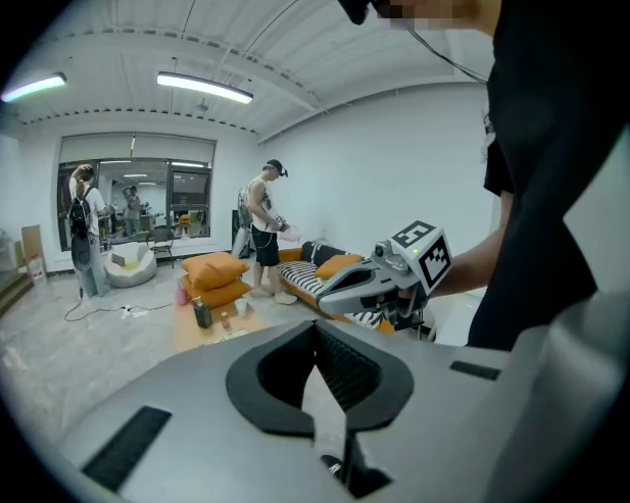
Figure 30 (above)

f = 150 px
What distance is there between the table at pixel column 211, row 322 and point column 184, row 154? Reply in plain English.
3.61m or so.

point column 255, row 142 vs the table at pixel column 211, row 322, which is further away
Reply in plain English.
Point column 255, row 142 is farther.

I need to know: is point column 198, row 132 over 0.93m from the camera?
yes

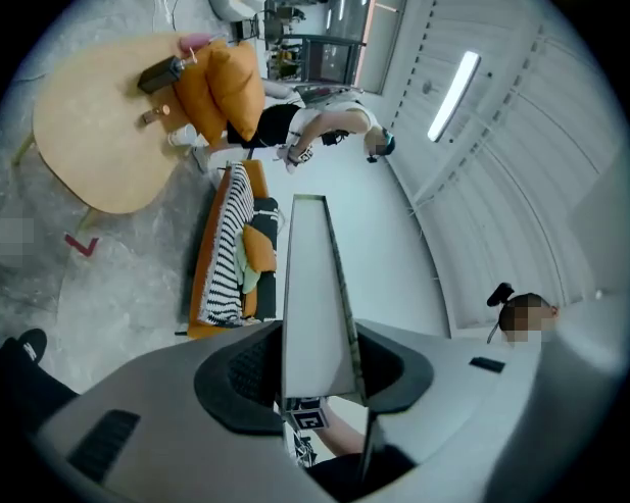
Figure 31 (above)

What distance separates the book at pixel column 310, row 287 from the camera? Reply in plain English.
Its depth is about 0.11m.

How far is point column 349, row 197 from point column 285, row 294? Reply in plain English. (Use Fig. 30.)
It comes to 1.46m.

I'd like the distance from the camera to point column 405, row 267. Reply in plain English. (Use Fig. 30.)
The depth is 0.17m.

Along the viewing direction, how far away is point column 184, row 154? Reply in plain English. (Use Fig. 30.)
I'd estimate 2.31m.

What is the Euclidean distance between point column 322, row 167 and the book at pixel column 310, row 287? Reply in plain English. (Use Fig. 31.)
approx 2.70m

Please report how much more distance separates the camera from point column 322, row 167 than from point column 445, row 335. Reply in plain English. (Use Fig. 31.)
I'd say 1.09m.

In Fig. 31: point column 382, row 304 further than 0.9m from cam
yes

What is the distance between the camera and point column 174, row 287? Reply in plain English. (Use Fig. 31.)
Its depth is about 0.78m.

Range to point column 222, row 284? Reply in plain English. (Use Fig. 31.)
Point column 222, row 284 sits about 0.97m away.

